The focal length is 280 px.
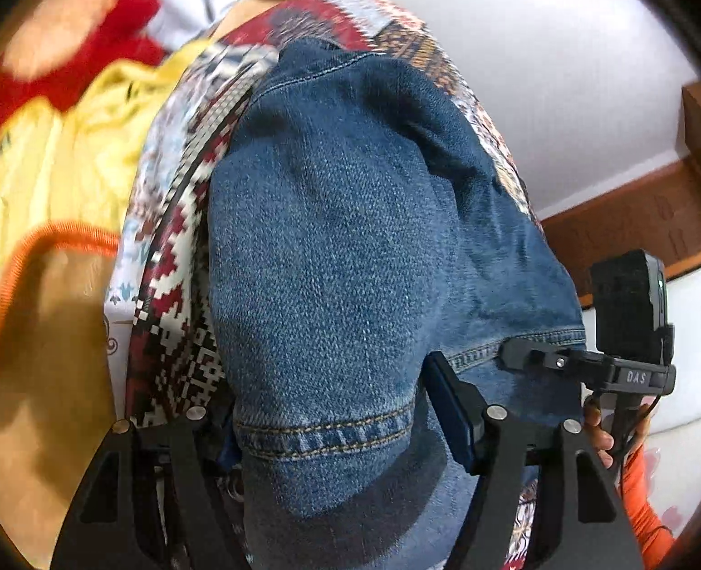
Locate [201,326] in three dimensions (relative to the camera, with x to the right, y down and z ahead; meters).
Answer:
(-0.078, 0.022, 0.130)

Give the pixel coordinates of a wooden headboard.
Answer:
(618, 225)

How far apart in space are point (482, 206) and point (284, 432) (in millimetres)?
138

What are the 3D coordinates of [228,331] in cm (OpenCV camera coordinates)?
(-3.7, 1.4, 7.9)

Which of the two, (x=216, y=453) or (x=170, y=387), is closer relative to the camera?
(x=216, y=453)

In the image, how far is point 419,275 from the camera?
0.09m

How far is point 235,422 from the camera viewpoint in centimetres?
7.3

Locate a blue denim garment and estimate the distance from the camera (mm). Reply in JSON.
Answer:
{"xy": [346, 248], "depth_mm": 82}

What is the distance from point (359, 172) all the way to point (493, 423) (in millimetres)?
90

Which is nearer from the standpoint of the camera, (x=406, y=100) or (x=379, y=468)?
(x=379, y=468)

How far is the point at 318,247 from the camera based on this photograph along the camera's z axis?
0.08 m

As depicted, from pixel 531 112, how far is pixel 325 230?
1.80 meters

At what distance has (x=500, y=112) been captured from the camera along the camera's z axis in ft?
3.98

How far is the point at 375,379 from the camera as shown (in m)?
0.08

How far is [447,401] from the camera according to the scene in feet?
0.28

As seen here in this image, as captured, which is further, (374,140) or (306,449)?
(374,140)

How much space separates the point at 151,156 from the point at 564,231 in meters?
2.48

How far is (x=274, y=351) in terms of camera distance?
0.242ft

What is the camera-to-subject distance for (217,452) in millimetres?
62
